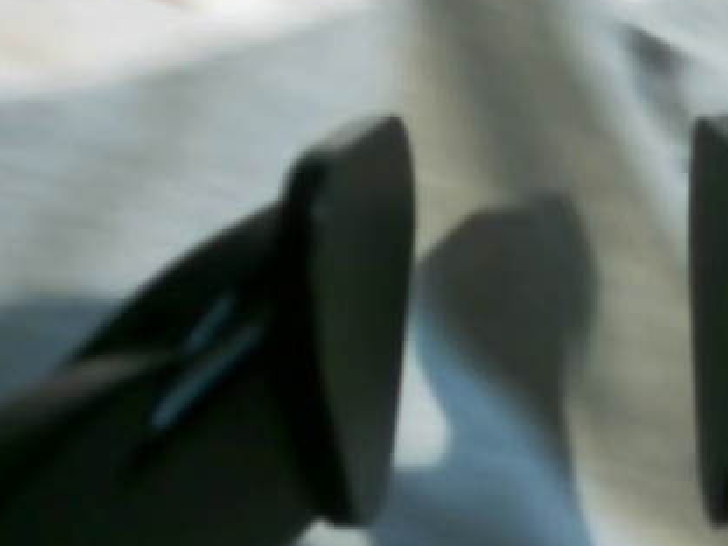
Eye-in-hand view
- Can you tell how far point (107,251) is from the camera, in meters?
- The depth is 0.197 meters.
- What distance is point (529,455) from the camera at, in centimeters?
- 17.0 centimeters or so.
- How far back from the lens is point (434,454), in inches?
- It's roughly 6.8 inches from the lens.
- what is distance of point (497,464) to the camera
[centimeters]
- The depth is 17.0 centimeters.
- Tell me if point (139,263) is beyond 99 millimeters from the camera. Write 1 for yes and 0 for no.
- 1
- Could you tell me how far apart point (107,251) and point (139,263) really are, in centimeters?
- Approximately 0.6 centimeters.
